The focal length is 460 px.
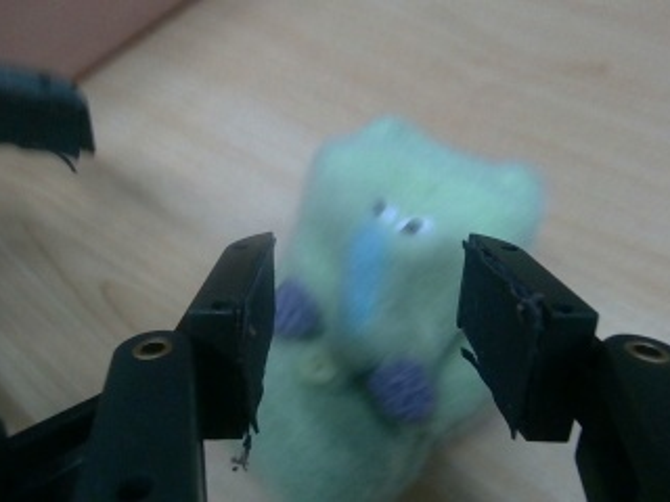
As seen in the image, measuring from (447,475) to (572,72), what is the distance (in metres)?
0.200

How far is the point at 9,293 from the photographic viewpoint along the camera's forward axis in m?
0.170

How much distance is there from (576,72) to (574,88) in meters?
0.013

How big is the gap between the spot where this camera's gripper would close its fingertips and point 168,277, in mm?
92

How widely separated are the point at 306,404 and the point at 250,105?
167 millimetres

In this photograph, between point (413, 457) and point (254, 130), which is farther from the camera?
point (254, 130)

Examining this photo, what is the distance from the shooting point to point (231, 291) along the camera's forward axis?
7.5cm

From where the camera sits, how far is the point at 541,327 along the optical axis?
0.228 feet

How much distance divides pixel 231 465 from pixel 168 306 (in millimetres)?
62

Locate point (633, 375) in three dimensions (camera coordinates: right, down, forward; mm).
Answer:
(40, 17, 62)

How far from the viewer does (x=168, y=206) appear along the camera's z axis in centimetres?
19.0

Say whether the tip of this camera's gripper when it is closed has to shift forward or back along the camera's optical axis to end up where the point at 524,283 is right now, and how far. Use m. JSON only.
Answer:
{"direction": "back", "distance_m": 0.036}

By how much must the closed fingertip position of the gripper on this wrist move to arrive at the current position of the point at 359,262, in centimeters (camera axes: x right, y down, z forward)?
(-0.1, -0.4, -0.8)

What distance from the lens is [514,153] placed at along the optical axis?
0.660ft

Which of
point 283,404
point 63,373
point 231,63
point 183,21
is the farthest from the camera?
point 183,21

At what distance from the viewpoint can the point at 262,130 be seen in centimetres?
21.2

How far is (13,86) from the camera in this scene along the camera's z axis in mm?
116

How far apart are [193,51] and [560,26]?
0.654 feet

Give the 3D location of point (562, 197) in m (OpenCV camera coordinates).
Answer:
(0.093, -0.022, 0.188)

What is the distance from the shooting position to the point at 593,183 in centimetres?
19.2

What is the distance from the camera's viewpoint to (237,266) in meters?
0.085

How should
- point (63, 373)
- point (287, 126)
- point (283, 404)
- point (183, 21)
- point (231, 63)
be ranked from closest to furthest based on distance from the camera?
point (283, 404) < point (63, 373) < point (287, 126) < point (231, 63) < point (183, 21)

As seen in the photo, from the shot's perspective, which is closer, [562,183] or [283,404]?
[283,404]

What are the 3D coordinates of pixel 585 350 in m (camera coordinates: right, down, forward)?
(0.038, 0.015, 0.070)

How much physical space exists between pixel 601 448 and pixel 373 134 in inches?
3.69

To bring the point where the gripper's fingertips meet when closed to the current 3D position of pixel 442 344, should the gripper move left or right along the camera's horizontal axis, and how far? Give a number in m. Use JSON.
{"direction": "right", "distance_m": 0.018}

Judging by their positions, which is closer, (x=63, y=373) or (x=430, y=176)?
(x=430, y=176)
